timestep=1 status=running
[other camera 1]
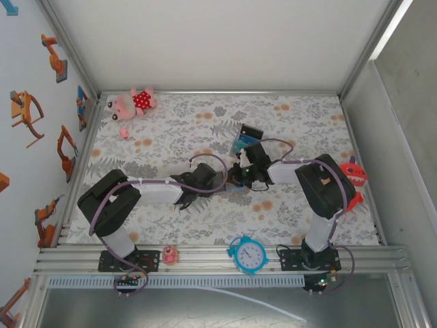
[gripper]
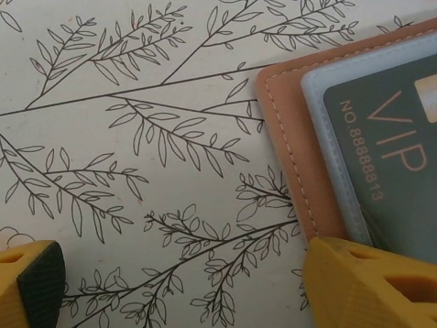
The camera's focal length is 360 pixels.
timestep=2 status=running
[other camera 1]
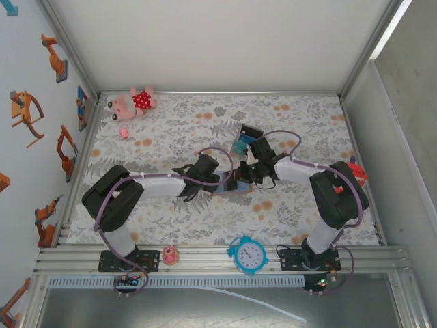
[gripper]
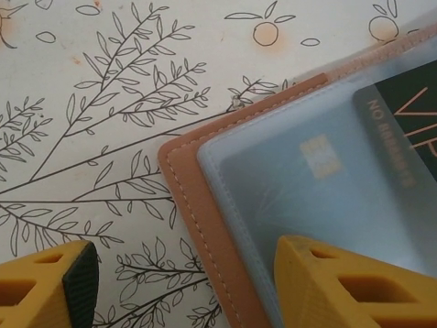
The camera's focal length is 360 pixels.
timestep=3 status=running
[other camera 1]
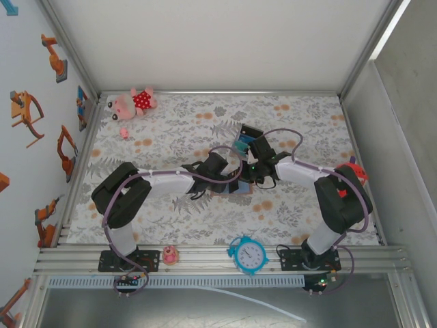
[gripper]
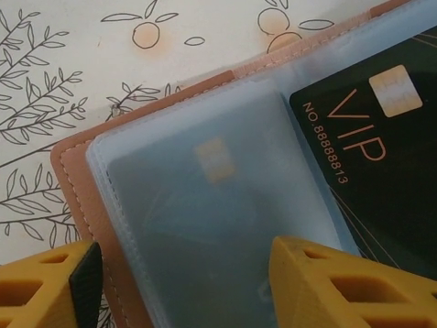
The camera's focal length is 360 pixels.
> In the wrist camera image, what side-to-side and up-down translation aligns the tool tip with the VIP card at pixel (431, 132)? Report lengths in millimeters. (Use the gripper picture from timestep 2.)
Right 67mm, up 28mm.
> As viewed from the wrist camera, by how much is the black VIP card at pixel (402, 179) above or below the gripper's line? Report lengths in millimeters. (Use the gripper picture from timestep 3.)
Up 21mm.
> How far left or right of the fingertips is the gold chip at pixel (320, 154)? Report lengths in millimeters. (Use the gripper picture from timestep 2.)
Right 38mm.
